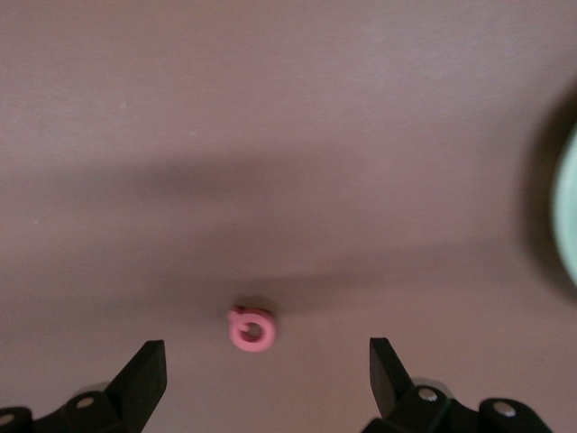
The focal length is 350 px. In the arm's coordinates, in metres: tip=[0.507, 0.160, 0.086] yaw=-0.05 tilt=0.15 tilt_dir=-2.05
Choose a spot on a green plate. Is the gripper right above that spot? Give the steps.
Green plate: at (563, 244)
Going straight down, the gripper lands at: (281, 271)
Error right in the picture: about 0.173 m
Error up in the picture: about 0.030 m
Picture right, in the arm's axes = (cos(yaw), sin(yaw)) = (cos(-0.05), sin(-0.05)) = (0.999, -0.050)
Picture up, in the arm's axes = (-sin(yaw), cos(yaw)) = (0.050, 0.999)
Move = error right * picture right + error up * picture up = 0.173 * (0.999, -0.050) + 0.030 * (0.050, 0.999) = (0.174, 0.021) m
Goal = tip + move = (0.507, 0.160) + (0.174, 0.021) = (0.681, 0.181) m
Distance to move = sqrt(0.174^2 + 0.021^2) = 0.175 m
Lined up (within 0.02 m)? 0.175 >= 0.02, so no
